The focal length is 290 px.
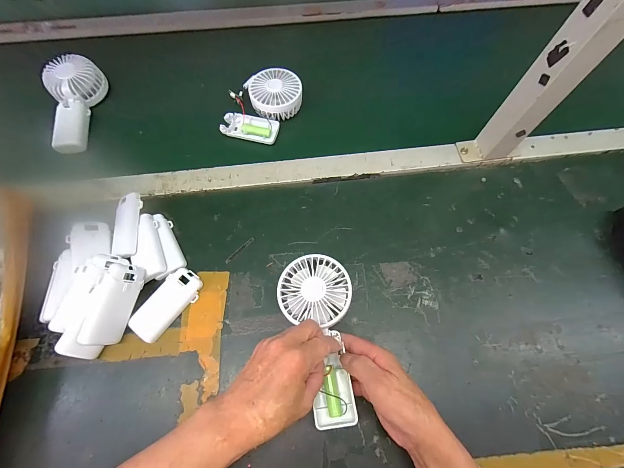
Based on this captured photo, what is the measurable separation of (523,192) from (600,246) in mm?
124

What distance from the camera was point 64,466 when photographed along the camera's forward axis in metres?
0.308

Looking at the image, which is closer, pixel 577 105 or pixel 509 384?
pixel 509 384

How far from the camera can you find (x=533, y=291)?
37.9 centimetres

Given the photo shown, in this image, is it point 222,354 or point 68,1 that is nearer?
point 222,354

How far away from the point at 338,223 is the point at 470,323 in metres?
0.216

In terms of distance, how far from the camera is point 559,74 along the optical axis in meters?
0.321

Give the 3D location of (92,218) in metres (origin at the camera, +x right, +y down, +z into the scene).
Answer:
(-0.306, -0.022, 0.399)

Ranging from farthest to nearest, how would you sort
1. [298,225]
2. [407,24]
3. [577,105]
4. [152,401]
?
[577,105] → [407,24] → [298,225] → [152,401]

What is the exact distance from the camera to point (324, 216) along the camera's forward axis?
429 millimetres

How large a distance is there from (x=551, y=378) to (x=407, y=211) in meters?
0.265

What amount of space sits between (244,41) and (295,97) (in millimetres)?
248

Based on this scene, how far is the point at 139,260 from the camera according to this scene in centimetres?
37.8

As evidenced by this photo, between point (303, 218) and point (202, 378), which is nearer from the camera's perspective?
point (202, 378)

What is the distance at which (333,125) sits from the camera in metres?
0.706

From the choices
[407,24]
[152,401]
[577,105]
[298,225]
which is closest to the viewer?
[152,401]

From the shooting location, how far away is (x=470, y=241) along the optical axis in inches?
16.25

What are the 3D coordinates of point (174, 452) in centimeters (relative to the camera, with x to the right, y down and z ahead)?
(-10.9, 17.4, 22.7)

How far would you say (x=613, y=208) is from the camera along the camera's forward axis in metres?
0.424

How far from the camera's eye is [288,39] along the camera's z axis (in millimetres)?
623

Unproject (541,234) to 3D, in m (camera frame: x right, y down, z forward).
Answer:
(0.331, 0.000, 0.414)

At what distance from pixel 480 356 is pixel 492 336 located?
3.0cm

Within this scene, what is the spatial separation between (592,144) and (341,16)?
1.716 ft
